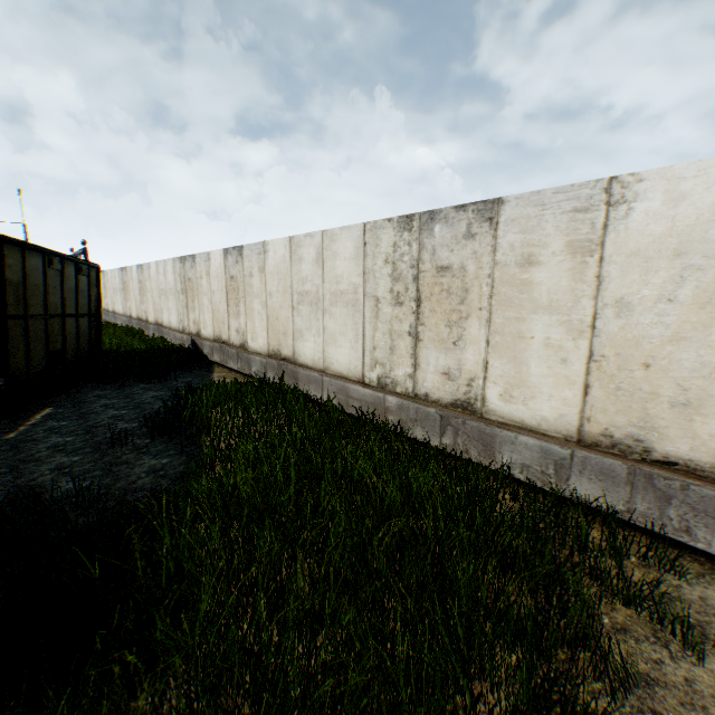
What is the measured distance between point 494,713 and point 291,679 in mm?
1371

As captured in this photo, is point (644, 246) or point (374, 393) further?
point (374, 393)

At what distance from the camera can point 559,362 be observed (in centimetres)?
427

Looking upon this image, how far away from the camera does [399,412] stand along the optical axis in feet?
20.4

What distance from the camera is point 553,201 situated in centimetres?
411

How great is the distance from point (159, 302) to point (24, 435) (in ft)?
36.7

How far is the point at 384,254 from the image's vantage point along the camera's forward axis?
6074 mm

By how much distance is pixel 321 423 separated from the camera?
20.5 ft

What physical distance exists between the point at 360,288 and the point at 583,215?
3.65m

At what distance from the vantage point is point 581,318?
13.3 feet

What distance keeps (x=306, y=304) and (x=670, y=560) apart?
685 cm

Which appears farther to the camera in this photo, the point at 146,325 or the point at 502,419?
the point at 146,325

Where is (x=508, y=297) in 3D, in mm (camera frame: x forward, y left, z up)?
(4617, -1955, 772)

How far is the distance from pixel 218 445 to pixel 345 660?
421cm

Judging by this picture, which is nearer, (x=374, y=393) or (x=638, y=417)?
(x=638, y=417)

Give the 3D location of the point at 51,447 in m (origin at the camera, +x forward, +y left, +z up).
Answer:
(5.99, 5.12, -1.51)

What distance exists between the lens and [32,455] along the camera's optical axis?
18.7 ft

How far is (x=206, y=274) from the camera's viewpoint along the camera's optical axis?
12.0 meters

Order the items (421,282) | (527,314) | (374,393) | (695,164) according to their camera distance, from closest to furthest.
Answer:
(695,164)
(527,314)
(421,282)
(374,393)

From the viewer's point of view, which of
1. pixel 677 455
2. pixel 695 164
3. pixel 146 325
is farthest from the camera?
pixel 146 325

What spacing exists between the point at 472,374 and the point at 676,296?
237 centimetres

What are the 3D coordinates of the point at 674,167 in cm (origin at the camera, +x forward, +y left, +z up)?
(334, -296, 178)

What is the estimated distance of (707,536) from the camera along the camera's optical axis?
11.3 feet
